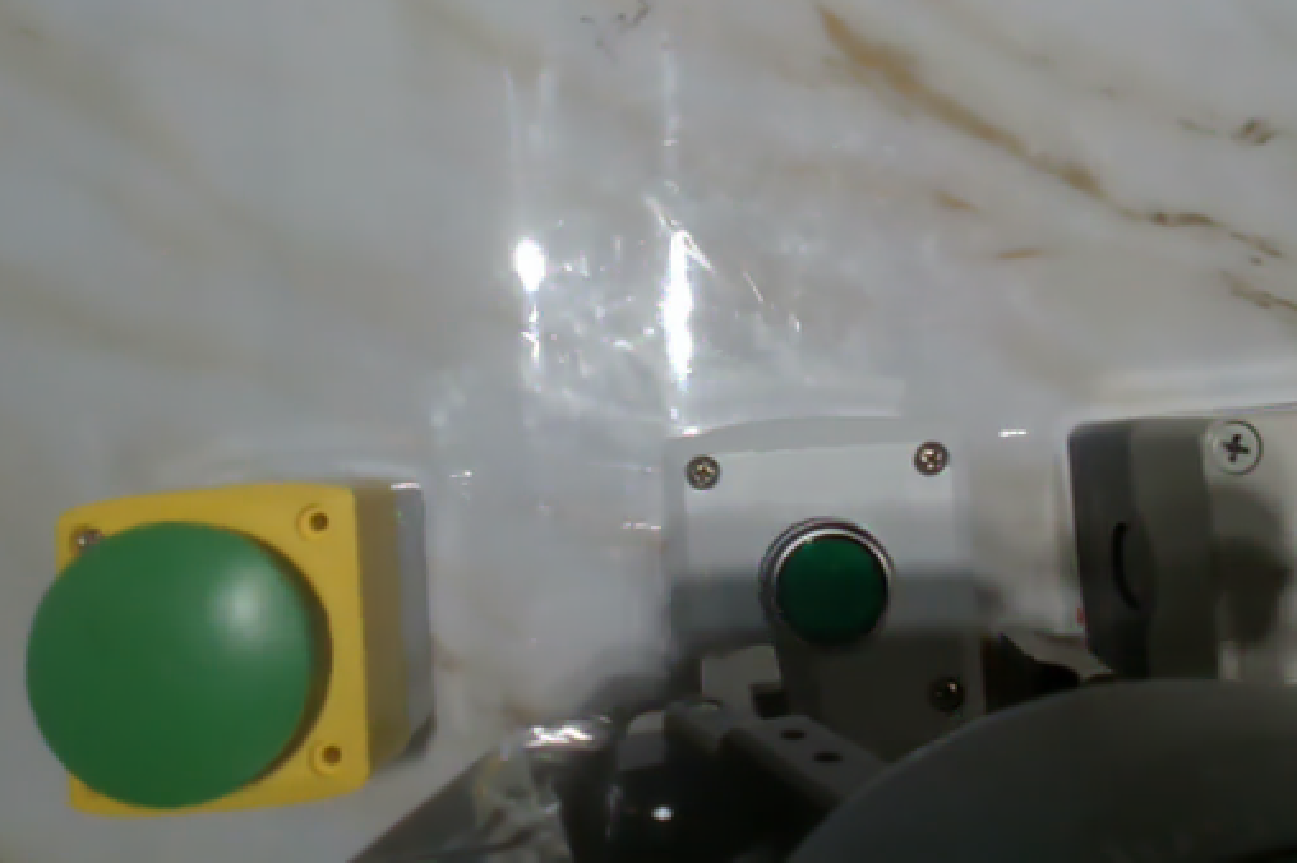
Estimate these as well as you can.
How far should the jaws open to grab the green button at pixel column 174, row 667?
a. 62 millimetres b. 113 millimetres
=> a. 62 millimetres
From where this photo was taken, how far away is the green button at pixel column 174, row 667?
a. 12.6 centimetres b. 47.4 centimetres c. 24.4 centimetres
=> c. 24.4 centimetres
